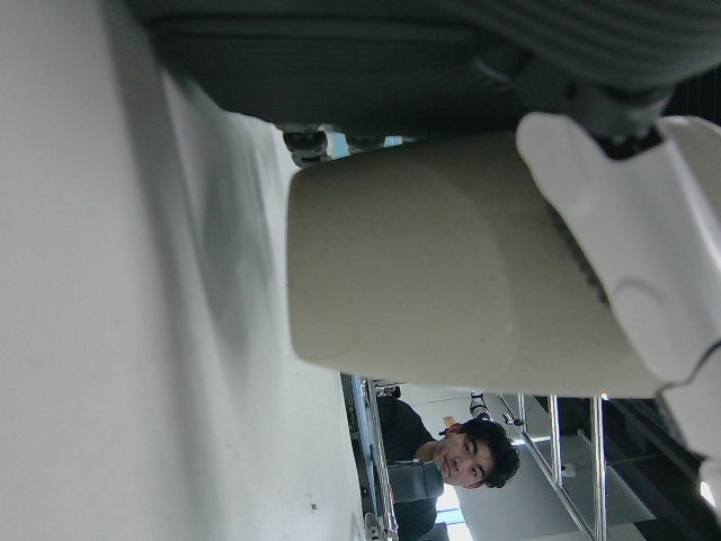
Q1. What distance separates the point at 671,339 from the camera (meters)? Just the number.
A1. 0.075

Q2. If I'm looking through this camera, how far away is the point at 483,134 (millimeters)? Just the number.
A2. 111

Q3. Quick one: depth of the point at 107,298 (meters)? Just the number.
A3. 0.076

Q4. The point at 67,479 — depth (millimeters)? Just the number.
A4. 60

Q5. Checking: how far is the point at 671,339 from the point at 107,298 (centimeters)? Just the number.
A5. 8.2

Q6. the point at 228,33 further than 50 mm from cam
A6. yes

